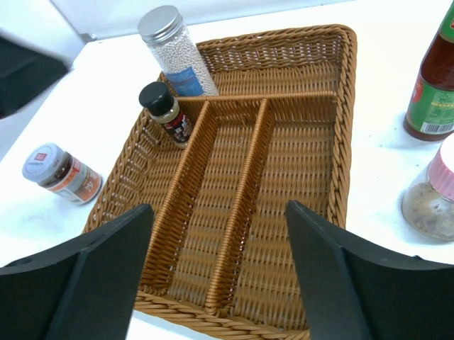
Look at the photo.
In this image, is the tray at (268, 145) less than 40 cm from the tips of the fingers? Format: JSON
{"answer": true}
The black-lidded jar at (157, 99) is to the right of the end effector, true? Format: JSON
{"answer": false}
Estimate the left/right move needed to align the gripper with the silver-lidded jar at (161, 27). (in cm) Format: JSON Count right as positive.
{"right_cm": -7.3}
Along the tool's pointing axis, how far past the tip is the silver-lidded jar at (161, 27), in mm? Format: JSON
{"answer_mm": 264}
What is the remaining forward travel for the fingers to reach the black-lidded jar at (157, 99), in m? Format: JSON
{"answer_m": 0.205}
